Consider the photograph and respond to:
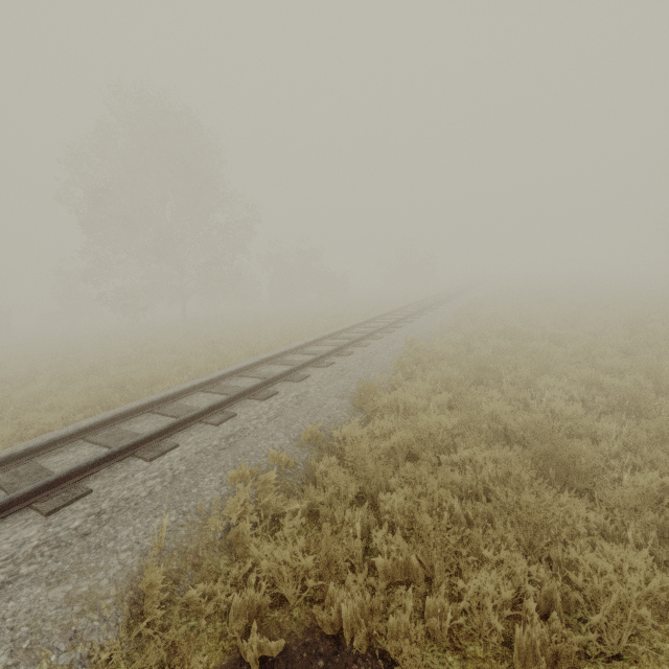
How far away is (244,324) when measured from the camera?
905 inches

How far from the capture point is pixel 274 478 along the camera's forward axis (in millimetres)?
4363

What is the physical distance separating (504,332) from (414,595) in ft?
34.6

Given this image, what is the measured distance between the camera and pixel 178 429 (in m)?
5.73

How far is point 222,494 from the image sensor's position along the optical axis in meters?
4.28

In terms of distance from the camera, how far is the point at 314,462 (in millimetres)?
5023

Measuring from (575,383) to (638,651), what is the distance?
17.0 ft

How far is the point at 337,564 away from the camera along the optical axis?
11.3 ft

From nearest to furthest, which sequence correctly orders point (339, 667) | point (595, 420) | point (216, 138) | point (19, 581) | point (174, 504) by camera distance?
point (339, 667) → point (19, 581) → point (174, 504) → point (595, 420) → point (216, 138)

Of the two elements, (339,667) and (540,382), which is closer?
(339,667)

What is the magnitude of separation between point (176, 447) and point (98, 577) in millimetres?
2141

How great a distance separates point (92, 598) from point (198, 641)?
40.0 inches

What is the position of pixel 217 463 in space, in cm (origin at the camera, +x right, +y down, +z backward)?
(-172, 191, -494)

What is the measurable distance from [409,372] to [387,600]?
605 cm

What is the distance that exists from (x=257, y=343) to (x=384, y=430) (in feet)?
34.0

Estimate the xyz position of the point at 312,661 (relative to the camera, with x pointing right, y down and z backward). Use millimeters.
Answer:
(-186, 2697, -2762)

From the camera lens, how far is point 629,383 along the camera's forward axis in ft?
22.6

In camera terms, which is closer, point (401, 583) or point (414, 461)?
point (401, 583)

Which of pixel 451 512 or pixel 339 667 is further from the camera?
pixel 451 512

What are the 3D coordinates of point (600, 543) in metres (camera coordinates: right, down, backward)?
(2.44, 1.91, -3.07)

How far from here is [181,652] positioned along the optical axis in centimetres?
285

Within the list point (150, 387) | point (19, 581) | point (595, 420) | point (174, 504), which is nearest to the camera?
point (19, 581)
